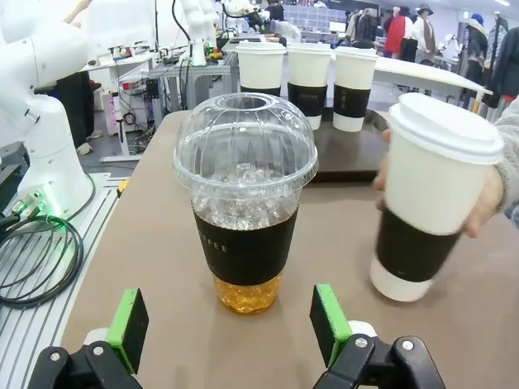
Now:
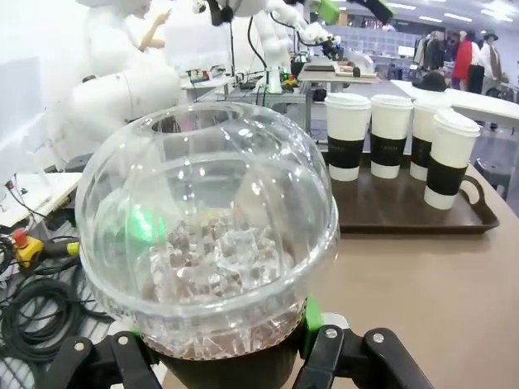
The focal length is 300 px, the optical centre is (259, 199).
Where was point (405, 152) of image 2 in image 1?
[327, 104]
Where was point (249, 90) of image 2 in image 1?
[173, 64]
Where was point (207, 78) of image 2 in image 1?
[130, 55]
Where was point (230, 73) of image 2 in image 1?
[154, 49]
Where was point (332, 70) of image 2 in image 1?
[258, 41]
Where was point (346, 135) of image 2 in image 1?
[261, 83]
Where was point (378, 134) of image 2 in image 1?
[296, 83]
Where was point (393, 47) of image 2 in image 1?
[324, 23]
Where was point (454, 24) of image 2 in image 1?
[387, 1]
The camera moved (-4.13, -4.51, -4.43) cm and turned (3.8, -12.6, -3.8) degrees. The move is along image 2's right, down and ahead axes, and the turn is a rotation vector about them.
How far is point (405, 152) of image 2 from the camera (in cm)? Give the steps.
In image 1: (327, 104)
Lens distortion: too large to triangulate
Depth by eye ≈ 66.7 cm
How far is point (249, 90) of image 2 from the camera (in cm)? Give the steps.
In image 1: (173, 64)
Lens distortion: too large to triangulate
Depth by eye ≈ 222.7 cm
